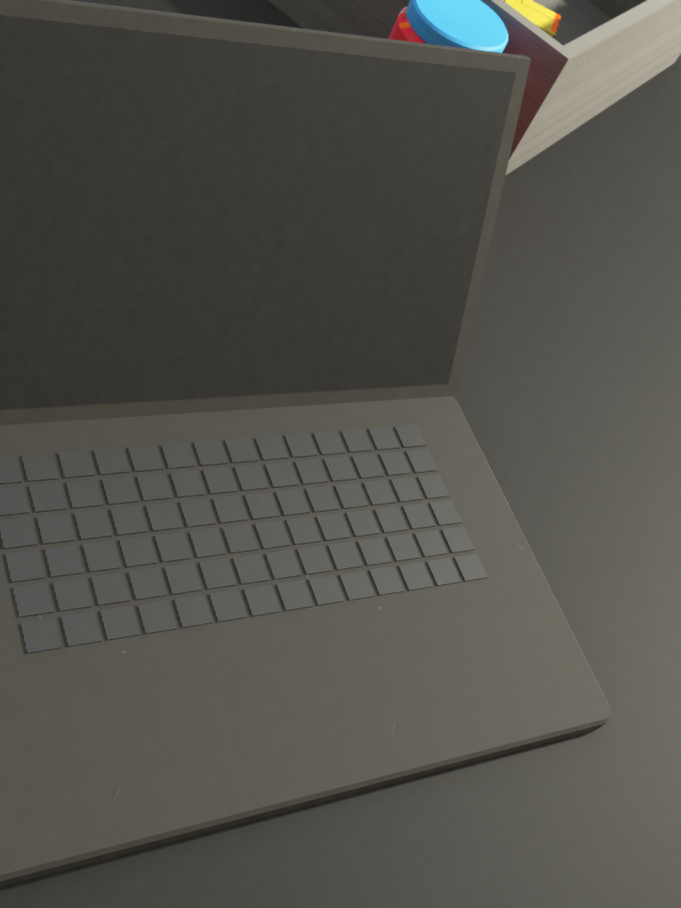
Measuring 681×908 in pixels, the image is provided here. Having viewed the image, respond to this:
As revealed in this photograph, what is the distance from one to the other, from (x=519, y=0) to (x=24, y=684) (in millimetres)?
811

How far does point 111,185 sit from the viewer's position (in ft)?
1.782

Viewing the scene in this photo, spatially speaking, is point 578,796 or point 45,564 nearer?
point 45,564

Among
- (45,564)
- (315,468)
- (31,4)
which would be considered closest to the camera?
(31,4)

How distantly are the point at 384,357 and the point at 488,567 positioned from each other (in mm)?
143

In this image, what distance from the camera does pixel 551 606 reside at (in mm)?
635

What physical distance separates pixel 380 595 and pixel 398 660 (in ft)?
0.127

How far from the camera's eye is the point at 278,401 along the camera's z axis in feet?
2.135

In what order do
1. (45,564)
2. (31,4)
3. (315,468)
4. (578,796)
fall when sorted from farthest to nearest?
(315,468)
(578,796)
(45,564)
(31,4)

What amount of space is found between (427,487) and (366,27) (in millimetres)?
452

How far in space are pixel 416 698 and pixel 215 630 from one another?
11.0cm

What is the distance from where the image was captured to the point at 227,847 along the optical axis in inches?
19.54

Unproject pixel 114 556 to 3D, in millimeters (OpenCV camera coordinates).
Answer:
(-114, 52, 551)

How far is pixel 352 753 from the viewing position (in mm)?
534

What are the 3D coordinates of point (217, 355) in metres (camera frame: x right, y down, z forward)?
(-0.069, -0.056, 0.616)

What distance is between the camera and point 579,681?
0.610 metres

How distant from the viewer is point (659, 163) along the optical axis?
3.369ft

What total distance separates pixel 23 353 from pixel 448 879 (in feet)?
1.104

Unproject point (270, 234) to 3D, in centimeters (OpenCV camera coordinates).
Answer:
(-3.8, -12.0, 59.7)

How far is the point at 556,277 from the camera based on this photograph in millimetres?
857

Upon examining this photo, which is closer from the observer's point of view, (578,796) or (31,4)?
(31,4)

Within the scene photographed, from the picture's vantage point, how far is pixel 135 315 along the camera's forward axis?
58.1cm
